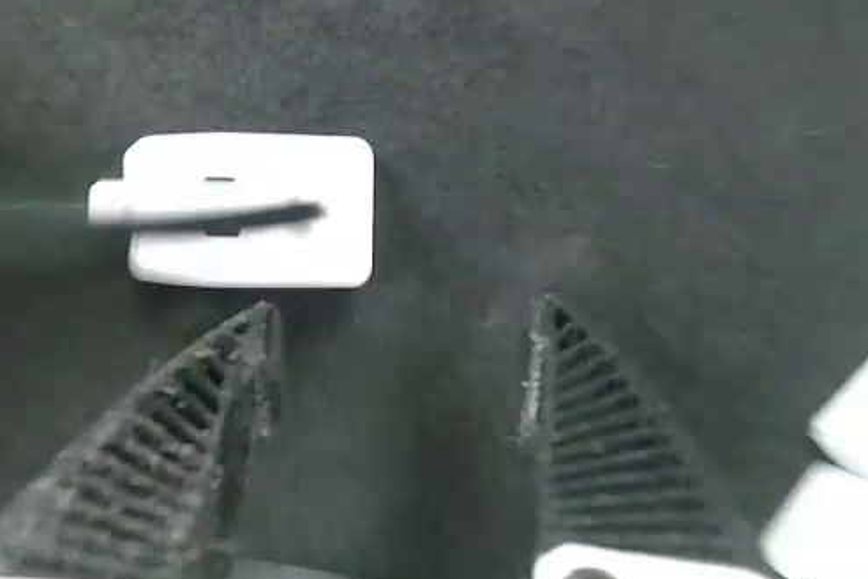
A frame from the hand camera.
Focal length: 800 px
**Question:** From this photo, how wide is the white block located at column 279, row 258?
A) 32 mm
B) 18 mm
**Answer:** A

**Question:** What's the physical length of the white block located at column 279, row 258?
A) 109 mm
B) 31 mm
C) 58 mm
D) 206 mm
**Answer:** C

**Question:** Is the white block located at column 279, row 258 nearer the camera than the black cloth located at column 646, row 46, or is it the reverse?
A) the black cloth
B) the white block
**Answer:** B

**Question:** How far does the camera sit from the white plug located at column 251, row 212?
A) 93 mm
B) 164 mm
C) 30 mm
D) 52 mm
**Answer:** B

